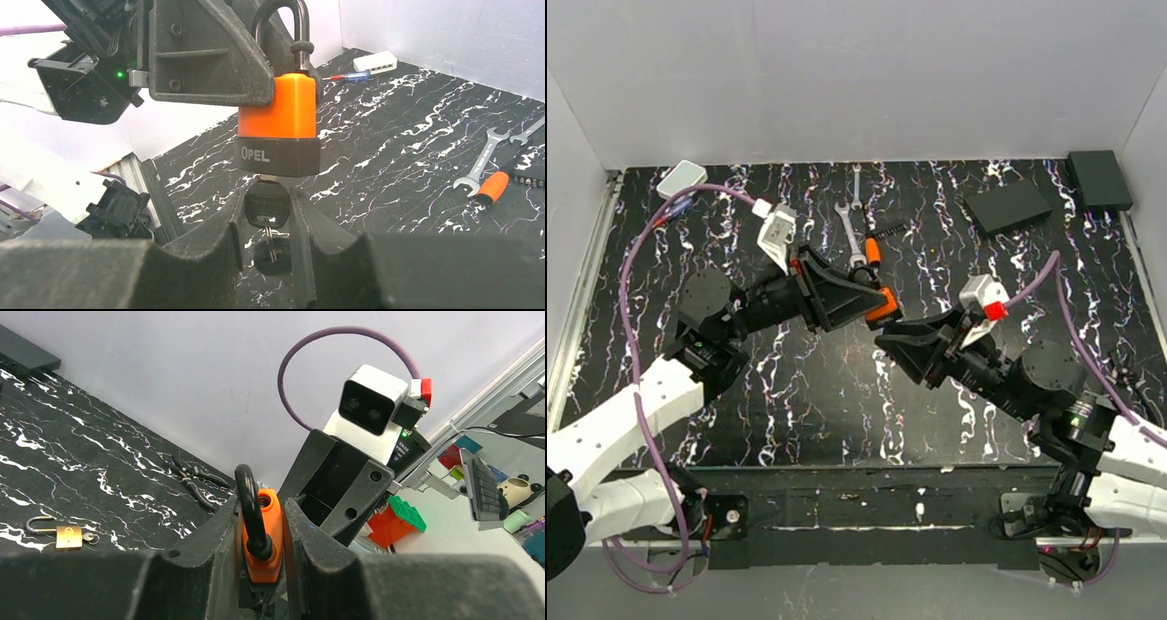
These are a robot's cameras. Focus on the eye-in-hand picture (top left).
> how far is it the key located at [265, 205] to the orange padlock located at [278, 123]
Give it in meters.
0.039
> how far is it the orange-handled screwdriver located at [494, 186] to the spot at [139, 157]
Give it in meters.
0.772
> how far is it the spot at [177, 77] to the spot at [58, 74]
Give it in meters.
0.150
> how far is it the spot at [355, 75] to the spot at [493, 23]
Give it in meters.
0.299
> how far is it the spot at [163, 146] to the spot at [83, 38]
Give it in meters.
0.550
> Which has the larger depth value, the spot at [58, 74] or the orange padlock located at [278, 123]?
spot at [58, 74]
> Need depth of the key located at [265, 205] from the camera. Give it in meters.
0.129
